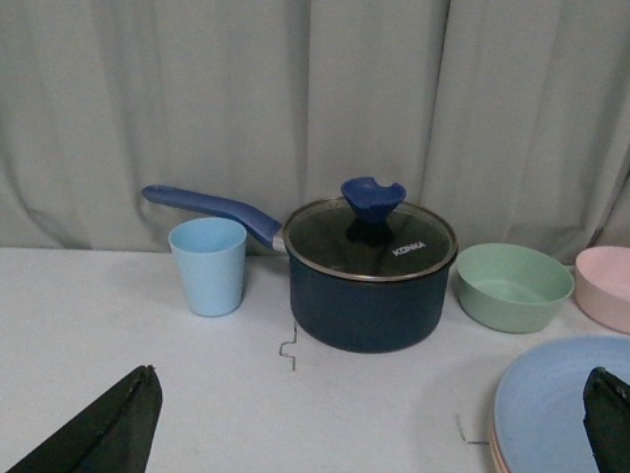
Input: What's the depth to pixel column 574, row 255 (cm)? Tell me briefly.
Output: Somewhere near 62.4 centimeters.
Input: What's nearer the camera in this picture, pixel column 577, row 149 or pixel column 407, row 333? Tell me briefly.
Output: Pretty sure it's pixel column 407, row 333.
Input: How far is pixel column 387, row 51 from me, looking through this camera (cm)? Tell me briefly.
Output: Looks like 50.0 centimeters.
